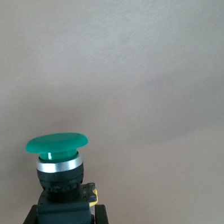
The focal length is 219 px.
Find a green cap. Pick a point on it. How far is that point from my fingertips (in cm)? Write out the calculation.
Where the fingertips would meet: at (68, 215), depth ≈ 16.4 cm
Green cap: at (56, 143), depth ≈ 13.1 cm
Forward = object depth - fingertip depth = 13.1 - 16.4 = -3.3 cm
Right of the fingertips ≈ -0.5 cm
Down from the fingertips ≈ -5.5 cm
Straight-line distance = sqrt(forward^2 + right^2 + down^2) = sqrt((-3.3)^2 + (-0.5)^2 + (-5.5)^2) = 6.4 cm
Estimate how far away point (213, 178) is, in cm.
30.6
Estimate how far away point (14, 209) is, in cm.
31.1
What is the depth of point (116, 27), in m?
0.248
